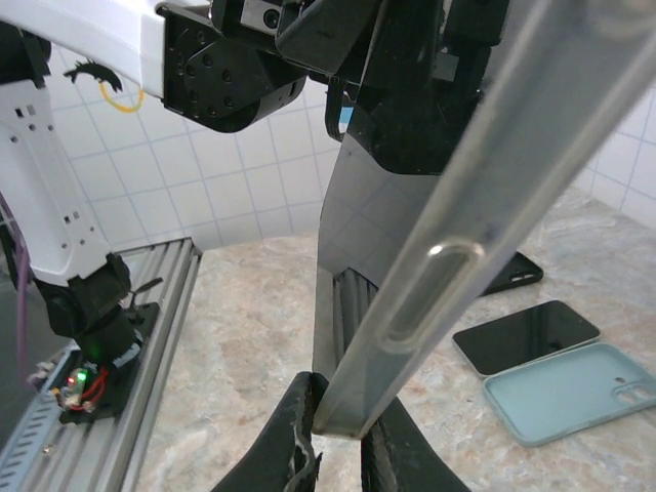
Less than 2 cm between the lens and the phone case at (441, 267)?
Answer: No.
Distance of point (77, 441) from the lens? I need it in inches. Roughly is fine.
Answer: Along the camera's viewing axis, point (77, 441) is 17 in out.
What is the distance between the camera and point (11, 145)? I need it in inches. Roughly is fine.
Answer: Point (11, 145) has a depth from the camera of 13 in.
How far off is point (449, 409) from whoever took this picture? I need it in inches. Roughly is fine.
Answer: From where the picture was taken, point (449, 409) is about 15 in away.
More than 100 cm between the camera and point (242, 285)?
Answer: No.
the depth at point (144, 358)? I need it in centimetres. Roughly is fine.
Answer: The range from the camera to point (144, 358) is 51 cm.
